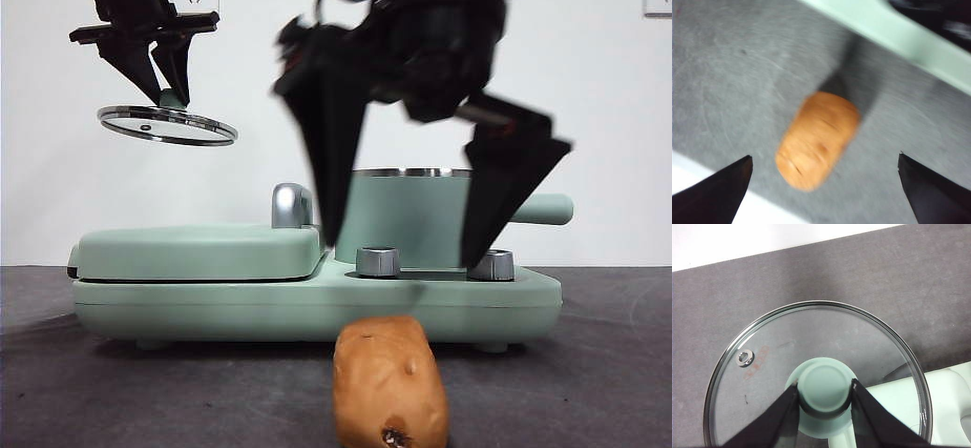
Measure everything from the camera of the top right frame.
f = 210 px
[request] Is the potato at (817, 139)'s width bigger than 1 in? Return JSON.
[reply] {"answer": true}
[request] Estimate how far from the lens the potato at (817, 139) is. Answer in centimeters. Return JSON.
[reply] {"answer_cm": 15.4}
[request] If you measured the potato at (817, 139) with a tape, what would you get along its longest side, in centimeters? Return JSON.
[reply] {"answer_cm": 8.4}
